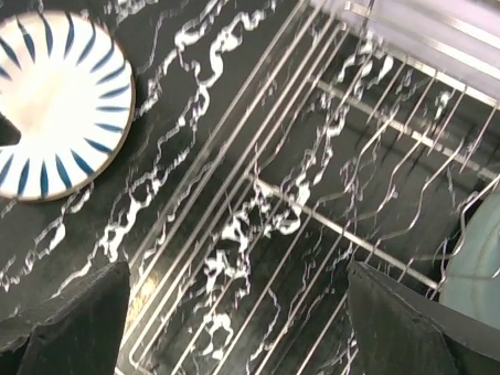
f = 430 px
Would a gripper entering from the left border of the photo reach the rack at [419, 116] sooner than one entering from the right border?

no

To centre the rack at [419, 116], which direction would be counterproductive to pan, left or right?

left

